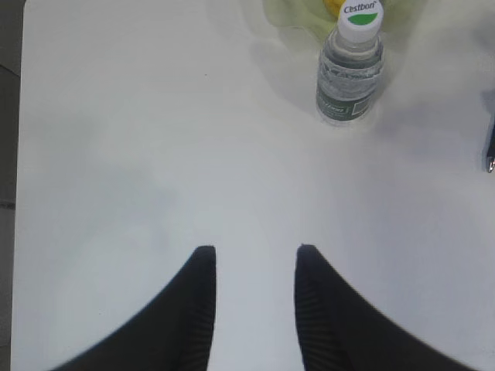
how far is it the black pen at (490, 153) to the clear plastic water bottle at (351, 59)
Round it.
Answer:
20 cm
